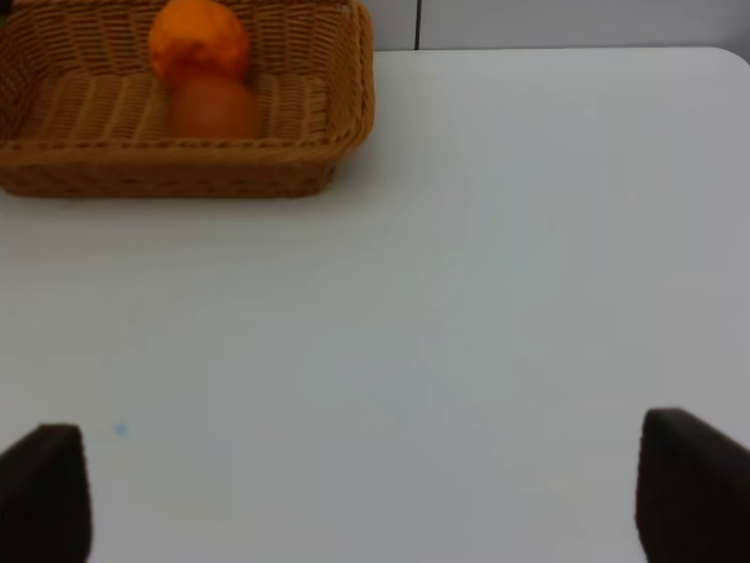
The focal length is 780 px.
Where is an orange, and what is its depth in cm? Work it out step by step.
Position in the image: (198, 36)
Edge pixels: (149, 44), (247, 35)
Size in the image = sqrt((247 - 149)**2 + (44 - 35)**2) = 98 px
Real size ~ 7.2 cm
Depth = focal length * real size / size in the image = 780 * 7.2 / 98 = 57.3 cm
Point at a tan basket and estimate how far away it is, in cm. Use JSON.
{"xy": [54, 107], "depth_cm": 62.0}
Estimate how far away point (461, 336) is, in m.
0.466
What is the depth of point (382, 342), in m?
0.465
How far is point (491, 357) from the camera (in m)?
0.456
